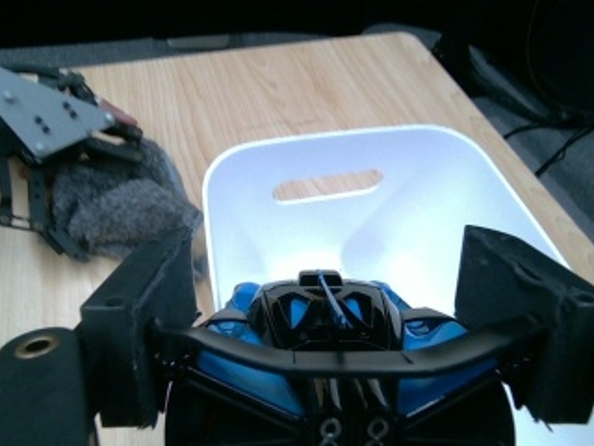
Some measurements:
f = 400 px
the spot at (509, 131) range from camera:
1.53 metres
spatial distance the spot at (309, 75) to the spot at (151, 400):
0.51 metres
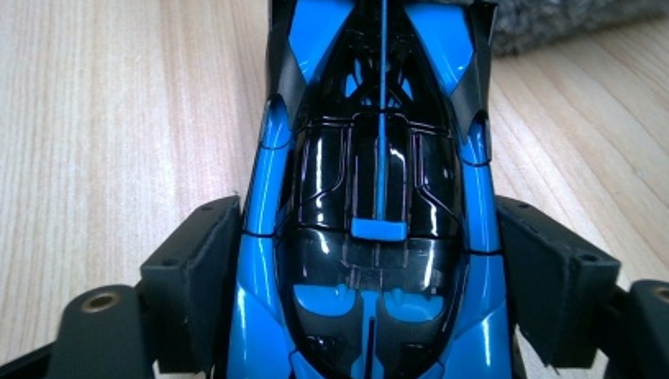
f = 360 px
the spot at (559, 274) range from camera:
0.06 metres
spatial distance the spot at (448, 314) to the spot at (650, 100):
0.13 metres
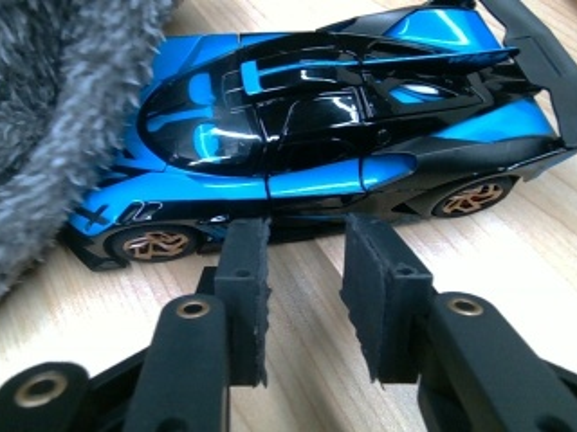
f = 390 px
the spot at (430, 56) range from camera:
0.09 metres
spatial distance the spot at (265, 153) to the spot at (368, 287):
0.04 metres
